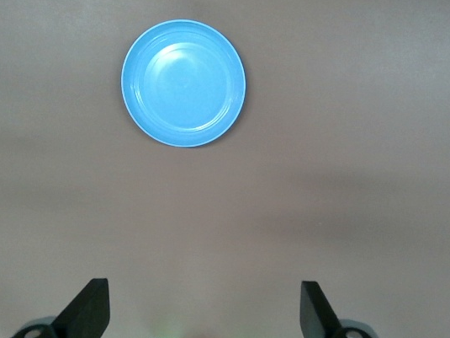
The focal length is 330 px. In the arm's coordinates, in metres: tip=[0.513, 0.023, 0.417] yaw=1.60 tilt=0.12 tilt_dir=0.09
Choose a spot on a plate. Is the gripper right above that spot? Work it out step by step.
Plate: at (182, 78)
Where the gripper would land: (218, 145)
Error right in the image ~ -0.058 m
Error up in the image ~ 0.115 m
Image right, in the arm's axes = (cos(yaw), sin(yaw)) = (cos(1.60), sin(1.60)) = (-0.029, 1.000)
Image up, in the arm's axes = (-sin(yaw), cos(yaw)) = (-1.000, -0.029)
Move = error right * image right + error up * image up = -0.058 * (-0.029, 1.000) + 0.115 * (-1.000, -0.029) = (-0.113, -0.061) m
Goal = tip + move = (0.513, 0.023) + (-0.113, -0.061) = (0.400, -0.038) m
Length of the move = sqrt((-0.113)**2 + (-0.061)**2) = 0.128 m
Lined up (within 0.02 m)? 0.128 >= 0.02, so no
